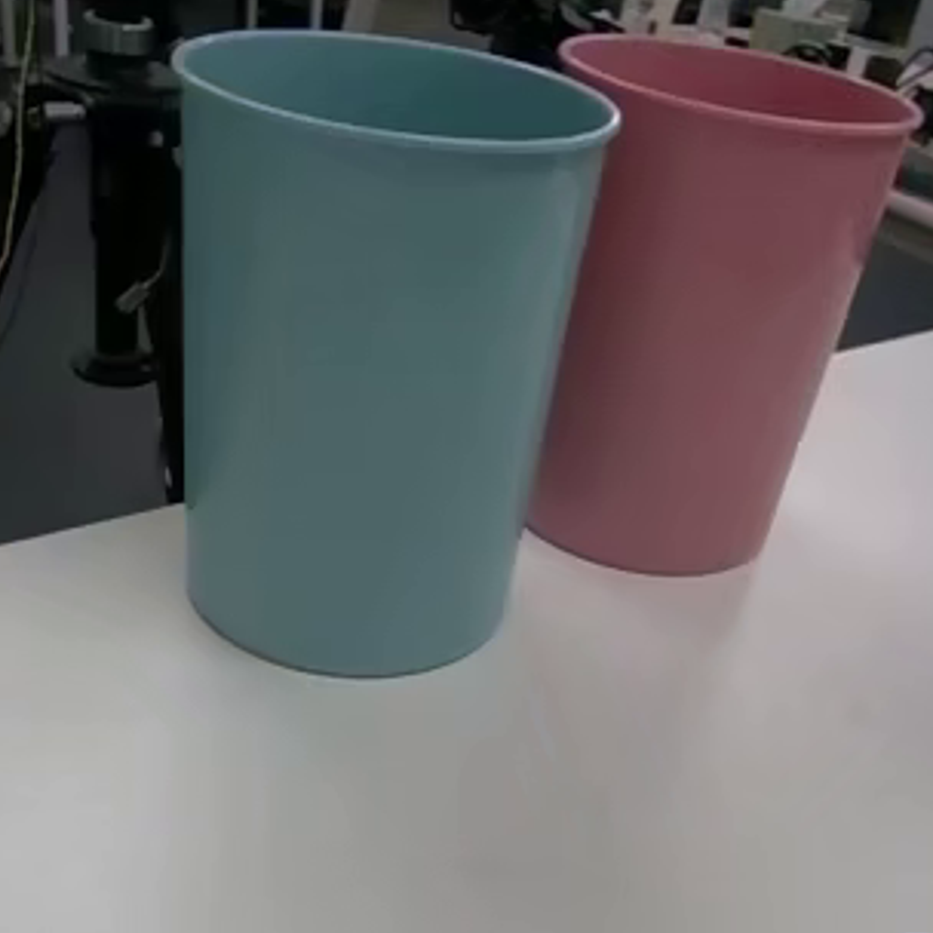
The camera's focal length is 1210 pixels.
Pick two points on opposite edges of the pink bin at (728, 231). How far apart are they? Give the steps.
Physical size ≈ 26.4 cm
Opposite edges: (682, 573), (745, 52)
Size in pixels = √((745 − 682)² + (573 − 52)²) = 525 px
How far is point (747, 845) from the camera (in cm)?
45.4
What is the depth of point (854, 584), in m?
0.629
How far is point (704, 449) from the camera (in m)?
0.566
